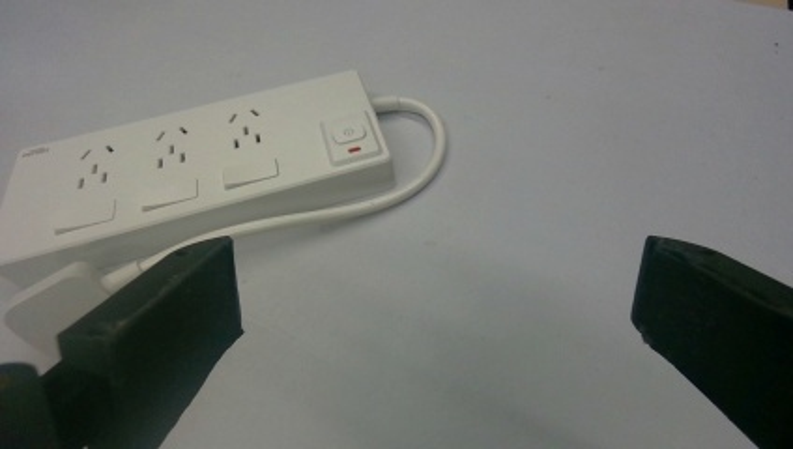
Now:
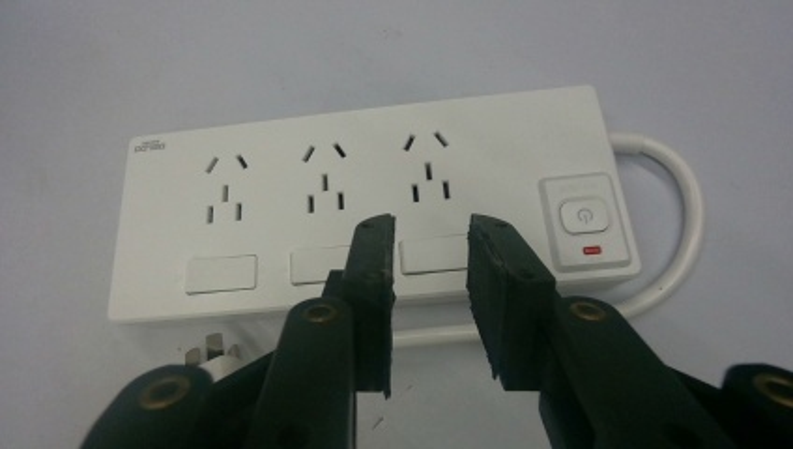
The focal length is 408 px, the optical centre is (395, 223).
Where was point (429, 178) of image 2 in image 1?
[246, 134]
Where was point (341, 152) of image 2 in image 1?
[184, 131]
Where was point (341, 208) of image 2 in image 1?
[183, 161]
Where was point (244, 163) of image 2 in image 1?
[111, 149]
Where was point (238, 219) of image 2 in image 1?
[103, 182]
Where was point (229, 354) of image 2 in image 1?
[93, 283]
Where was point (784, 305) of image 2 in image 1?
[504, 175]
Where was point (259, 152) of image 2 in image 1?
[123, 141]
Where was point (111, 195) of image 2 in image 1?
[0, 206]
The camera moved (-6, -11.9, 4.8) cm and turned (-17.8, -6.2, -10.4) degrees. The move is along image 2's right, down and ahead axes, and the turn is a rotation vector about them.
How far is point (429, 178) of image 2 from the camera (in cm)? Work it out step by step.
In image 1: (246, 134)
Lens distortion: small
Without the rotation = (246, 134) rotated by (17.8, 6.2, 10.4) degrees = (310, -33)
Disparity in y = -33 - 178 = -211 px
Pixels from centre = -33 - 223 = -256 px
Depth = (focal length * move down - pixels from centre * move ahead) / disparity = (408 * (-11.9) - (-256) * 4.8) / (-211) = (-4855.2 - (-1228.8)) / (-211) = -3626.4 / (-211) = 17.2 cm
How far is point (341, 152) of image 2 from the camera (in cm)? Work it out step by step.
In image 1: (184, 131)
Lens distortion: small
Without the rotation = (184, 131) rotated by (17.8, 6.2, 10.4) degrees = (245, -46)
Disparity in y = -46 - 152 = -198 px
Pixels from centre = -46 - 223 = -269 px
Depth = (focal length * move down - pixels from centre * move ahead) / disparity = (408 * (-11.9) - (-269) * 4.8) / (-198) = (-4855.2 - (-1291.2)) / (-198) = -3564 / (-198) = 18.0 cm
